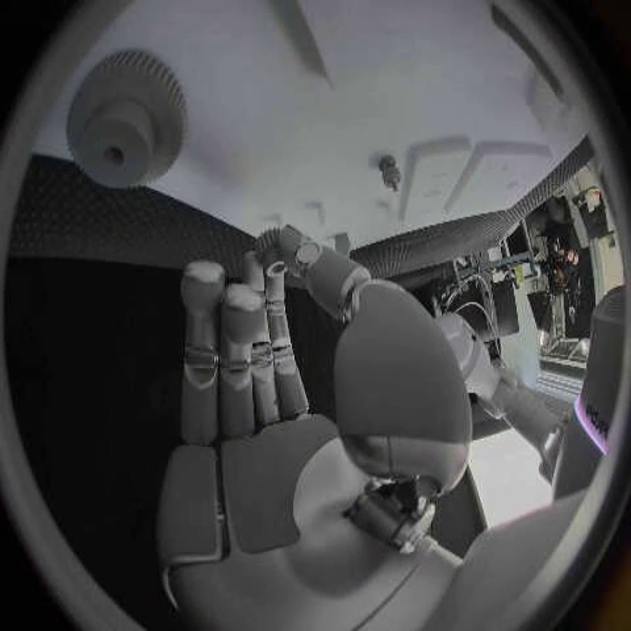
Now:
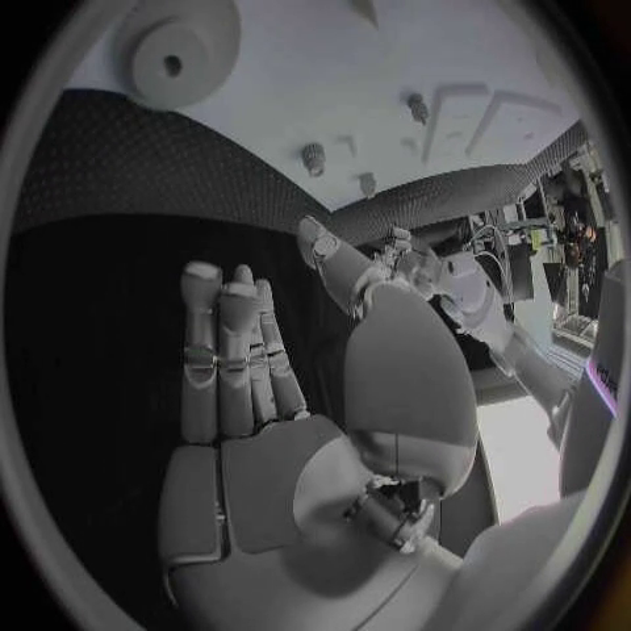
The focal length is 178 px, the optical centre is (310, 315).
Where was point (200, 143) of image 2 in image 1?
[167, 208]
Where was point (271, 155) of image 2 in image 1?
[239, 220]
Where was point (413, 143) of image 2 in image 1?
[387, 205]
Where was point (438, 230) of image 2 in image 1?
[419, 275]
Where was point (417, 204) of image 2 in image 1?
[396, 255]
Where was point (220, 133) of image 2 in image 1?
[185, 200]
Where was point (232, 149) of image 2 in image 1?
[199, 214]
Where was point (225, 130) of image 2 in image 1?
[190, 198]
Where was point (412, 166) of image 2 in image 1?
[388, 224]
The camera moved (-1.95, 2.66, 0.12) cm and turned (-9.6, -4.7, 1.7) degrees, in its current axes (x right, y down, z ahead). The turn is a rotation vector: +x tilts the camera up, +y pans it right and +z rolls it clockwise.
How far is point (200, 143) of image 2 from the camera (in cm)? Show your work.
Same point in image 1: (167, 208)
Lens distortion: too large to triangulate
Depth by eye ≈ 9.6 cm
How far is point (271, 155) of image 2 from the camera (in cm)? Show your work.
Same point in image 1: (239, 220)
Lens distortion: too large to triangulate
Depth by eye ≈ 13.7 cm
